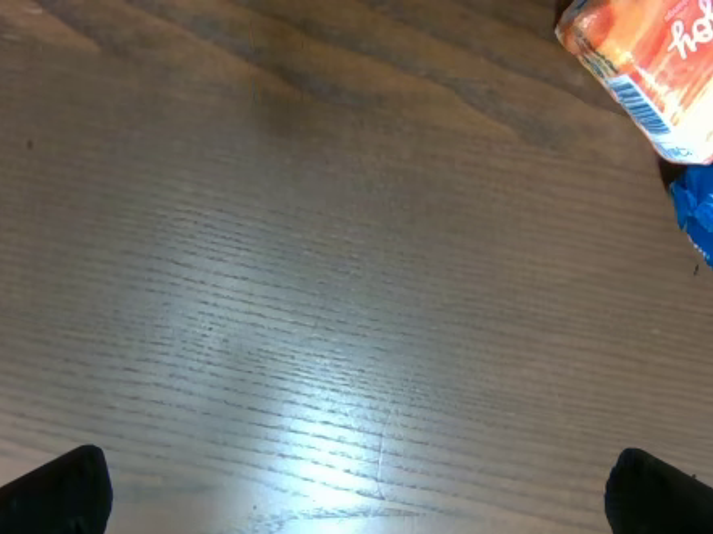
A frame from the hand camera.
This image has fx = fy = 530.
Measured from the fingertips, the orange packet is 180 mm away.
